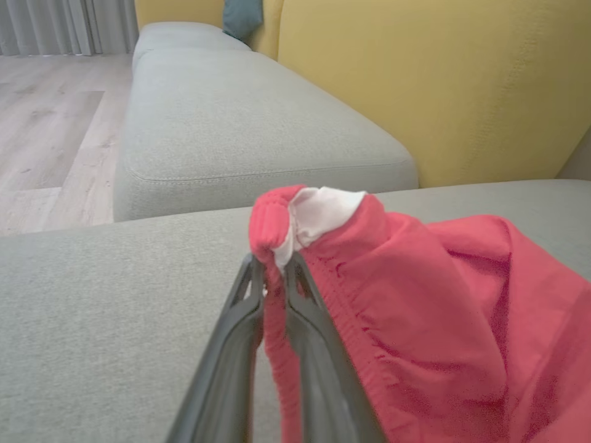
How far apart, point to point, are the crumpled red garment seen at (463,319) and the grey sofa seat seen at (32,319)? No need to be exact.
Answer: 26 centimeters.
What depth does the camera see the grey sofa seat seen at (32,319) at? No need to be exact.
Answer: 19 centimeters.
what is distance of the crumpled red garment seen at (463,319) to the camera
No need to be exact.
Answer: 12 centimeters.
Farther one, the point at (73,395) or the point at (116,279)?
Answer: The point at (116,279).
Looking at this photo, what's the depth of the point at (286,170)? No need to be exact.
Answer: 50 centimeters.
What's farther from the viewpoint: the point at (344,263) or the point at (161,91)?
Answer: The point at (161,91).
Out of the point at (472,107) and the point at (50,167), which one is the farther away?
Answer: The point at (50,167).
